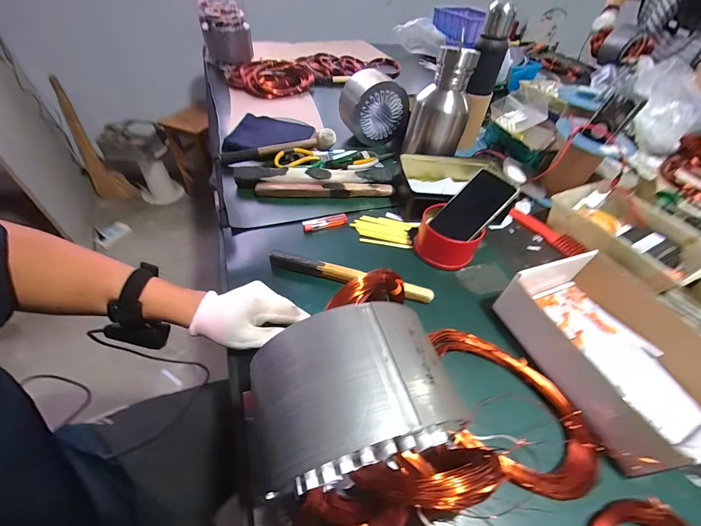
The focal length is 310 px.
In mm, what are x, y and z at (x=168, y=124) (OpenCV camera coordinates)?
(-912, -696, 1535)

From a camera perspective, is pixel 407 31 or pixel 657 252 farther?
pixel 407 31

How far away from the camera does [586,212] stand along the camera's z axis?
0.617 m

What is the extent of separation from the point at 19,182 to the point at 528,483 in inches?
79.20

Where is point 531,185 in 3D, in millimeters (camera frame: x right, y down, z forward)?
(422, -180, 712)

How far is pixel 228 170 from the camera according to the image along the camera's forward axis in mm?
682

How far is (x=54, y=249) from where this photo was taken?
0.346 m

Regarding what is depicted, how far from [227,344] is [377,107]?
65.0cm

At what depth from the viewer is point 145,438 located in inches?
16.85

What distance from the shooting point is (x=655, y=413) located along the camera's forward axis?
376 millimetres

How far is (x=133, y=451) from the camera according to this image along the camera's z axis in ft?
1.344

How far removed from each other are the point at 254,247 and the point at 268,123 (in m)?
0.450

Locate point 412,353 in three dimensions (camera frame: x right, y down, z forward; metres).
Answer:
(0.043, 0.063, 0.212)

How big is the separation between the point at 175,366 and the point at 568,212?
4.418 feet

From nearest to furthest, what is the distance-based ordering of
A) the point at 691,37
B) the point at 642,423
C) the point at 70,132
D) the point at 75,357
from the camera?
the point at 642,423
the point at 75,357
the point at 691,37
the point at 70,132

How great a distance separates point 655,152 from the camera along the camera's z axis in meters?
0.903

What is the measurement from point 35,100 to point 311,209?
5.648 feet

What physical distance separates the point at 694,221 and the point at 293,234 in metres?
0.795

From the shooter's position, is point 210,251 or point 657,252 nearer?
point 657,252

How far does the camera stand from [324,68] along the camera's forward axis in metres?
1.208

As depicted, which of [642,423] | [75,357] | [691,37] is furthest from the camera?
[691,37]

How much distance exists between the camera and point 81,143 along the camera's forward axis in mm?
1602

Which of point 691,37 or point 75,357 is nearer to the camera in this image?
point 75,357
